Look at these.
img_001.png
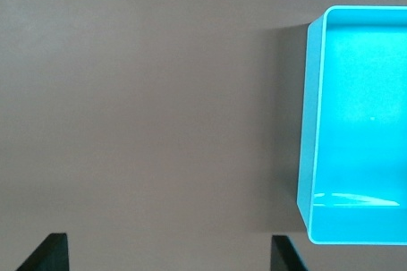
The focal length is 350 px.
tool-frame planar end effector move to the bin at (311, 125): 18 cm right, 1 cm up
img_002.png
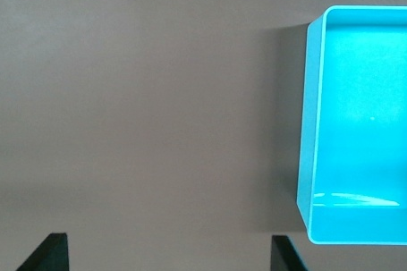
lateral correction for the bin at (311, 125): right
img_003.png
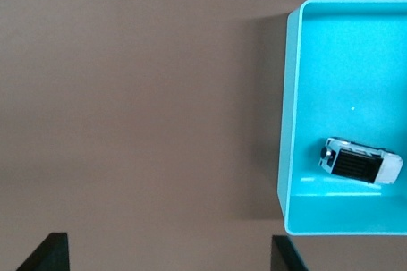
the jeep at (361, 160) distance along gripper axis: 35 cm
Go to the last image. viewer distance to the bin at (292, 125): 46 cm
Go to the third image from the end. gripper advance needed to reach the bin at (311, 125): 33 cm
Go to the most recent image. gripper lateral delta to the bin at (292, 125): 14 cm right
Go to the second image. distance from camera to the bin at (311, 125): 49 cm
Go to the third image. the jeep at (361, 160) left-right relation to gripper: right
